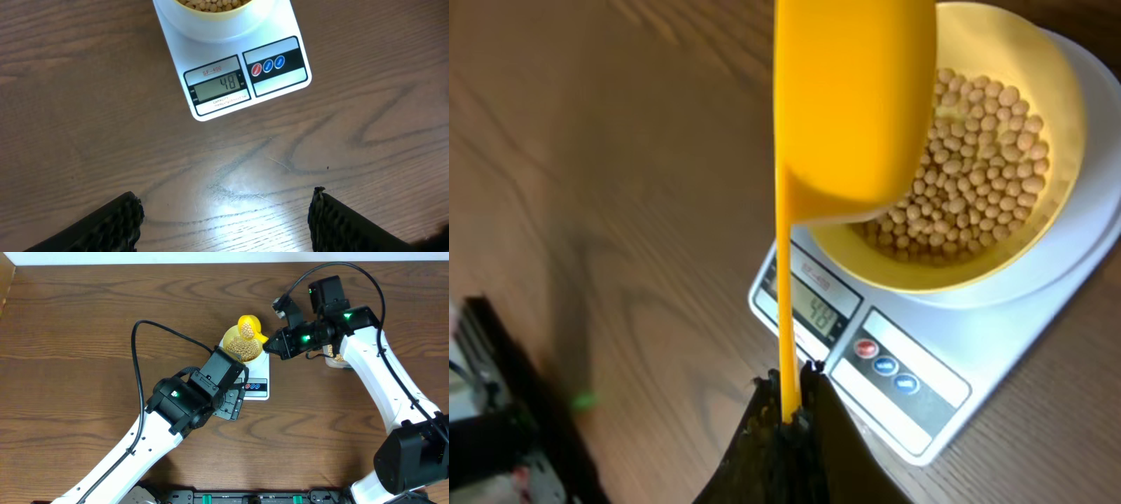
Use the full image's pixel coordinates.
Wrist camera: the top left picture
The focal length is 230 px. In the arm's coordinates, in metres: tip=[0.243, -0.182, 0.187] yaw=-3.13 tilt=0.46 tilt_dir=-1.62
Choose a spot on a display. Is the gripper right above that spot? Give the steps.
Display: at (219, 84)
Spot straight below the gripper: (221, 152)
Gap right in the picture ≈ -0.003 m
Gap up in the picture ≈ 0.083 m
Picture right, in the arm's axes = (cos(yaw), sin(yaw)) = (cos(-3.13), sin(-3.13)) = (-1.000, -0.012)
Picture up, in the arm's axes = (-sin(yaw), cos(yaw)) = (0.012, -1.000)
Move = gap right × picture right + gap up × picture up = -0.003 × (-1.000, -0.012) + 0.083 × (0.012, -1.000) = (0.004, -0.083) m
New position = tip + move = (0.243, -0.182) + (0.004, -0.083) = (0.247, -0.265) m
Distance to move = √(0.004² + (-0.083)²) = 0.083 m
Lined up (within 0.02 m)? 0.083 ≥ 0.02, so no
